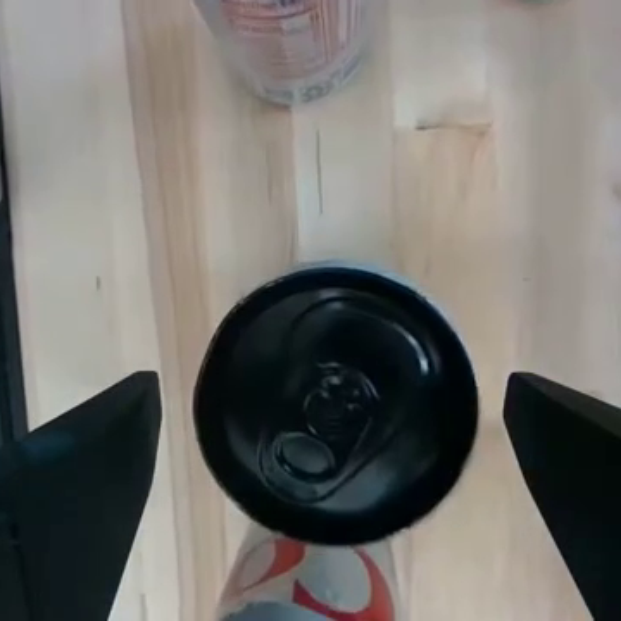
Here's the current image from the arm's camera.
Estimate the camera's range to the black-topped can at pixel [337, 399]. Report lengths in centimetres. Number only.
10.9
